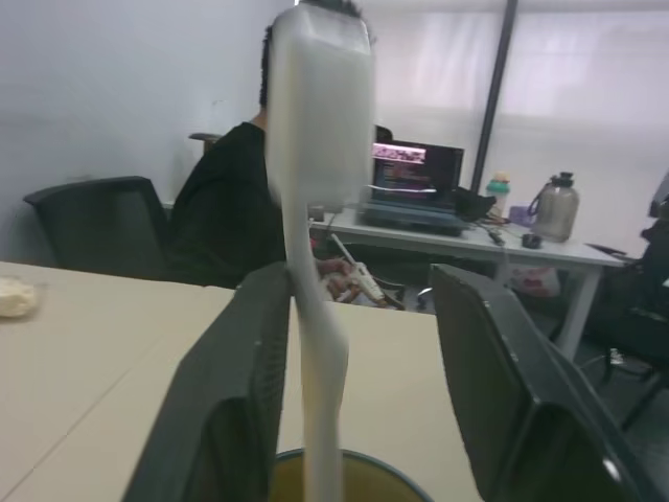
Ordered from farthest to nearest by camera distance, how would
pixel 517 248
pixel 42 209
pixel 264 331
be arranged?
pixel 517 248 > pixel 42 209 > pixel 264 331

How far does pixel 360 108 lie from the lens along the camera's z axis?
104mm

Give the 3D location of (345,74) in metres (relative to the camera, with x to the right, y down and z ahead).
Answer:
(0.003, -0.045, 0.103)

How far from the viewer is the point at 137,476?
0.058 m

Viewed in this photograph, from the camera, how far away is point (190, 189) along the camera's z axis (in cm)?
86.2

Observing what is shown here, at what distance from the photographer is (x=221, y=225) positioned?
84.4 cm

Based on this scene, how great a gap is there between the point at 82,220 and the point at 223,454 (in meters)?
1.015

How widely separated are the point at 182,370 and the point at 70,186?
103.6 centimetres

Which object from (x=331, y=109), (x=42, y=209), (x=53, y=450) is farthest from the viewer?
(x=42, y=209)

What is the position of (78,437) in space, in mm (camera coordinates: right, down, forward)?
(-196, 142, 312)

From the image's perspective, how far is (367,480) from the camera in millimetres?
176

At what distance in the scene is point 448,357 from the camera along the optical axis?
3.64 inches

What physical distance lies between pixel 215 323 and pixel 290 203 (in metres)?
0.040

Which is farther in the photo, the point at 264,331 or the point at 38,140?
the point at 38,140

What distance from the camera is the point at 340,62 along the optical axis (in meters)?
0.103

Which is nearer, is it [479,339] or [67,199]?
[479,339]

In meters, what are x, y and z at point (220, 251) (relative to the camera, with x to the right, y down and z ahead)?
(-0.234, -0.002, 0.843)

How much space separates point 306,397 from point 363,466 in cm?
8.5

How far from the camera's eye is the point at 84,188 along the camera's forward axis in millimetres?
933

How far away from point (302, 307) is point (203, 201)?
79.5 cm

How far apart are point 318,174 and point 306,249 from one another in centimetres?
1.9

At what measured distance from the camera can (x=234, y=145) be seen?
2.810 feet
